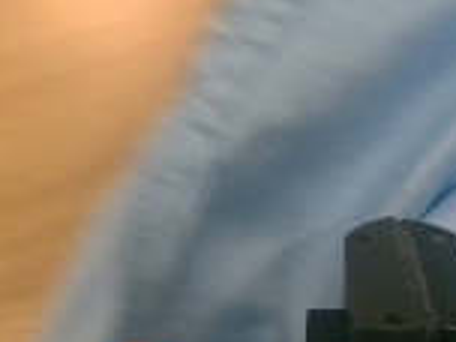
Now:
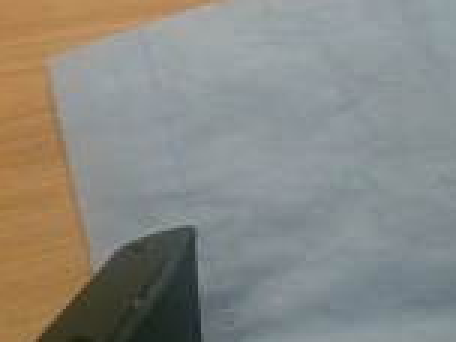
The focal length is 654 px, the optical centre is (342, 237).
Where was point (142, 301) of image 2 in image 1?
on the gripper
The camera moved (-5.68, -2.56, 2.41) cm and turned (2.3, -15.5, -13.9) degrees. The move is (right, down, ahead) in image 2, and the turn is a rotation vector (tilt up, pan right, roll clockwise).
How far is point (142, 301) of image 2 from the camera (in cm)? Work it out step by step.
Match in image 1: it moves with the camera, so can't triangulate
Depth ≈ 7.7 cm
